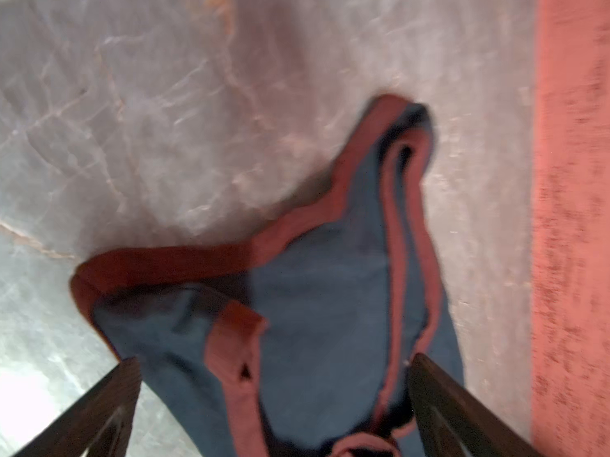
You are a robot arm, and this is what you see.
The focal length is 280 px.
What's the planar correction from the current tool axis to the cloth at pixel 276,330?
The gripper should go 0.2 centimeters right and 6.2 centimeters down.
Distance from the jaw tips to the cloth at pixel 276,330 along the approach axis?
Roughly 7.2 centimeters ahead of the tips.
